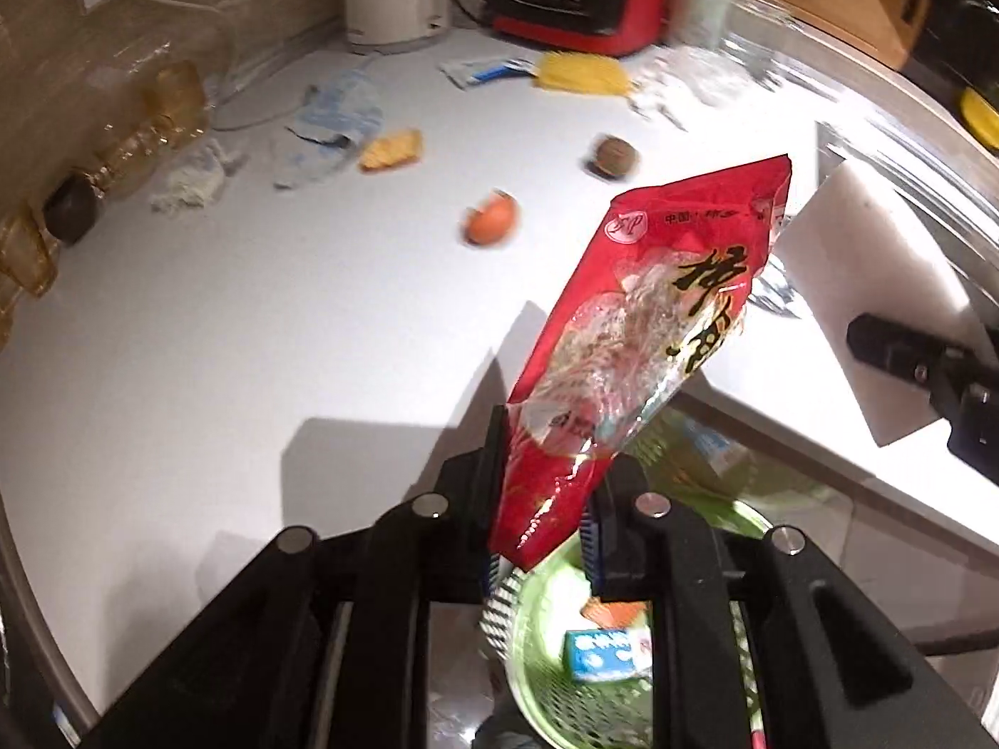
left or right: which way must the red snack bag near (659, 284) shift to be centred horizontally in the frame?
left

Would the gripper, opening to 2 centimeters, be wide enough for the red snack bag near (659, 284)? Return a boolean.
false

